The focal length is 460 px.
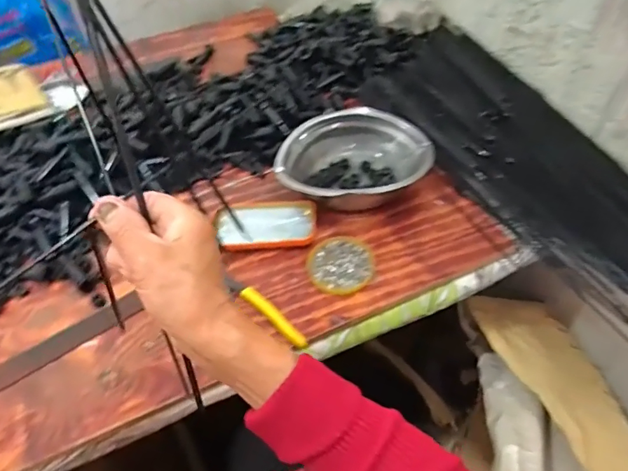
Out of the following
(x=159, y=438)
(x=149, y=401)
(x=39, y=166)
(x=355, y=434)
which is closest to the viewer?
(x=355, y=434)

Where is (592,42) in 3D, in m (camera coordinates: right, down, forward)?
(0.402, -0.277, 0.670)

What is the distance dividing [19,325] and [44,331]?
3.1 centimetres

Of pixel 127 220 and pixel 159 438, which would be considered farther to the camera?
pixel 159 438

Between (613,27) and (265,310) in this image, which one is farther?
(613,27)

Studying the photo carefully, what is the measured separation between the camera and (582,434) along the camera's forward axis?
0.633m

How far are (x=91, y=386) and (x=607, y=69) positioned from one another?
0.795 m

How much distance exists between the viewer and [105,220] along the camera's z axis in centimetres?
31.6

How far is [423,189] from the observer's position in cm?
70.2

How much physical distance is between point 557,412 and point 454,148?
0.403m

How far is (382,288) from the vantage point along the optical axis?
58.2 centimetres

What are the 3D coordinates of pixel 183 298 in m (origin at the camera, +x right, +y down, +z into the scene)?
(-0.082, 0.039, 0.290)

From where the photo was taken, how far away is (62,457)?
48.8 centimetres

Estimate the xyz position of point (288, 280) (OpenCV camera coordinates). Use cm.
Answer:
(-3.2, 5.8, 59.8)

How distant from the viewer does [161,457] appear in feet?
3.691

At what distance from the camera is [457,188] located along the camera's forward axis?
70.1 cm

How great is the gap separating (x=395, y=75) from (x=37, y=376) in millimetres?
734

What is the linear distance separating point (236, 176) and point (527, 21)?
538 millimetres

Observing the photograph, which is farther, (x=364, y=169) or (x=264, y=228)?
(x=364, y=169)

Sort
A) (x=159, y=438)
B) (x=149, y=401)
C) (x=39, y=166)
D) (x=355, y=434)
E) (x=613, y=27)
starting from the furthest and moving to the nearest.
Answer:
(x=159, y=438) → (x=39, y=166) → (x=613, y=27) → (x=149, y=401) → (x=355, y=434)

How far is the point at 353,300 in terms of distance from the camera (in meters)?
0.573

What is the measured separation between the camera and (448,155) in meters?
0.728

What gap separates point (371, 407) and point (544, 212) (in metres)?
0.452
